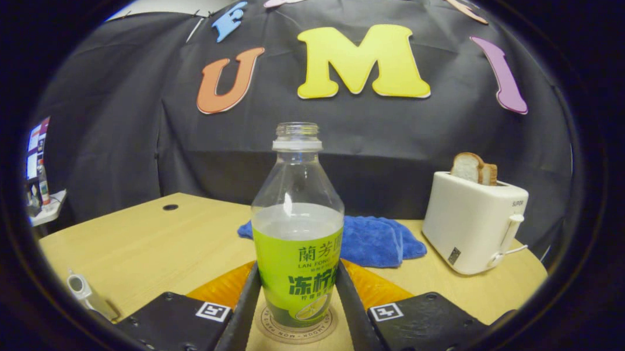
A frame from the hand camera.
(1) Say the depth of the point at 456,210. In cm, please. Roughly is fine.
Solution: Estimated at 24 cm.
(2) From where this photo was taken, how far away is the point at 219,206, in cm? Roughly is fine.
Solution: About 54 cm from the camera.
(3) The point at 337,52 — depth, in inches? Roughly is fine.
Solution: About 17 in from the camera.
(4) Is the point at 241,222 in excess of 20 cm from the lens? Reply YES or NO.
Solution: YES
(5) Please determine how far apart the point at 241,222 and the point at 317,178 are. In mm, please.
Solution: Roughly 389 mm in a straight line.
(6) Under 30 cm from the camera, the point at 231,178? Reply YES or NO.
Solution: NO
